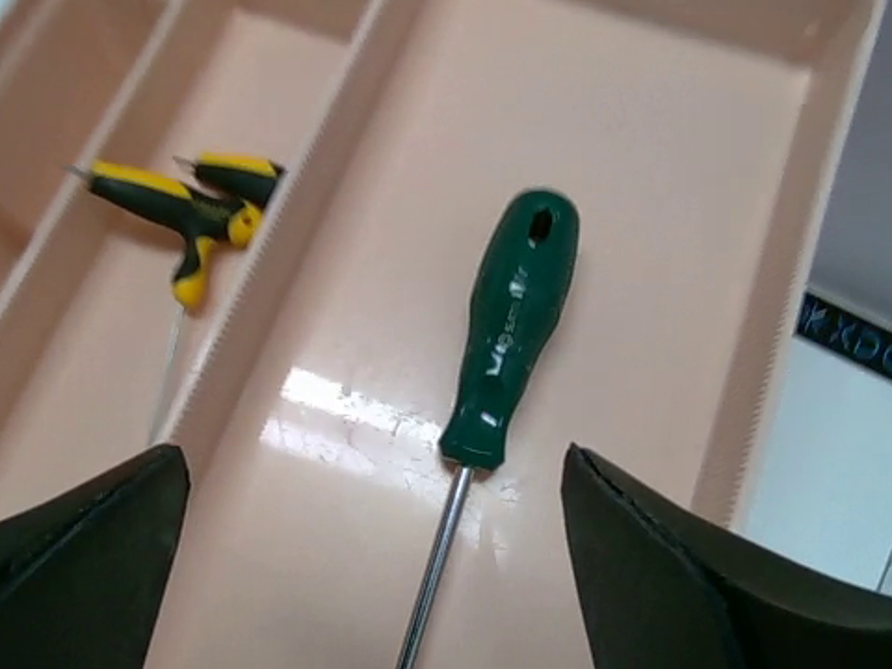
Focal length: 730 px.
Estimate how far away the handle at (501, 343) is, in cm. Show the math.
Physical size ≈ 9.4 cm
Edge pixels: (462, 464), (552, 192)
Size in pixels = √((552 - 462)² + (464 - 192)²) = 287 px
Distance from the camera = focal length × physical size / size in pixels = 730 × 9.4 / 287 = 23.9 cm
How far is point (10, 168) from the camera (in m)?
0.45
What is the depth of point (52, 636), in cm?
9.3
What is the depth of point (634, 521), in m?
0.10
